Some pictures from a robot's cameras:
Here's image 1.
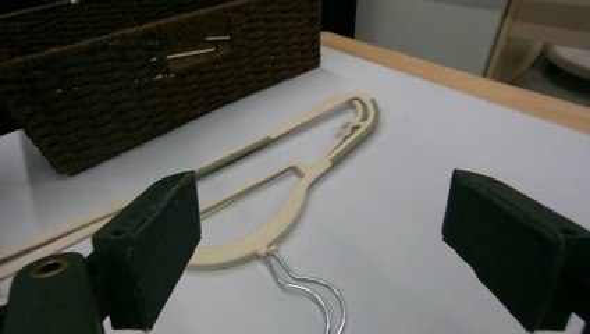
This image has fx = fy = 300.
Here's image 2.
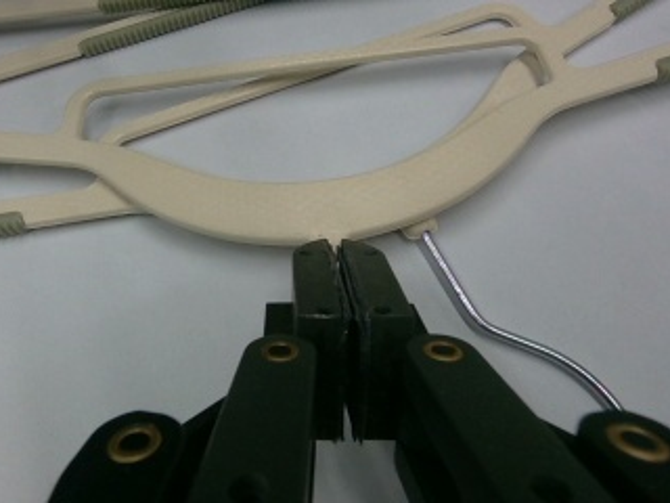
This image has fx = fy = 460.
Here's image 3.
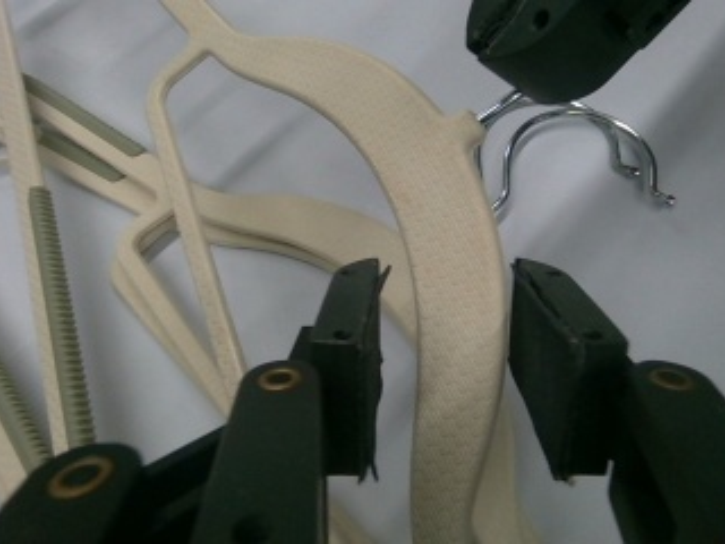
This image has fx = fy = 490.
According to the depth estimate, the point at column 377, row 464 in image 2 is 9.2 centimetres from the camera.
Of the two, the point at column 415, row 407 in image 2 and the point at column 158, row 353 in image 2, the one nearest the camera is the point at column 415, row 407 in image 2.
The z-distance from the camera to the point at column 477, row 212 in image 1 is 8.4 centimetres.
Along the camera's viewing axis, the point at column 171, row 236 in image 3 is 17.1 centimetres out.
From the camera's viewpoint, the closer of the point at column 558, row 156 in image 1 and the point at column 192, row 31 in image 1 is the point at column 558, row 156 in image 1.
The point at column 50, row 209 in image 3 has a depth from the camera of 17.3 centimetres.
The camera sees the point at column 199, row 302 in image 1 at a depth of 21.1 centimetres.
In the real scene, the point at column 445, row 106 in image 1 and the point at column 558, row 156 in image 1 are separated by 12.1 centimetres, point to point.
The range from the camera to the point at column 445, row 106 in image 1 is 36.0 centimetres.
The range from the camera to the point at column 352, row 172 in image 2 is 13.3 centimetres.
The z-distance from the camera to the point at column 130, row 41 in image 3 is 22.0 centimetres.
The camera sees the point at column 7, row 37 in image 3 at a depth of 21.0 centimetres.
